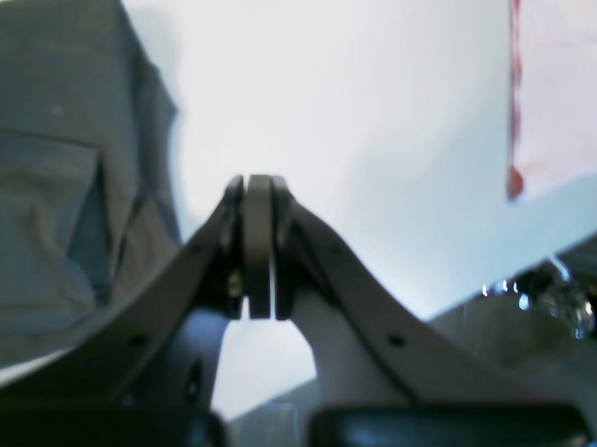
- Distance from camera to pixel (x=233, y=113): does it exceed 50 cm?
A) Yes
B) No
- B)
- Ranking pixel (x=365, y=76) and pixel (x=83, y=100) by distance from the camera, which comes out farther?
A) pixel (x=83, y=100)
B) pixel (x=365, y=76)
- B)
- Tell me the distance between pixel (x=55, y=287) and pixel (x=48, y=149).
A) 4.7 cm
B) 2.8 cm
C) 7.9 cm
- C)
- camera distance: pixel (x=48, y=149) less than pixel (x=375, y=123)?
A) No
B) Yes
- B)
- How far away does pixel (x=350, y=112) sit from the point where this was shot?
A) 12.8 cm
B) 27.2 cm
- B)
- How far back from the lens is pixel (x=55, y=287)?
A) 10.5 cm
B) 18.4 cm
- B)
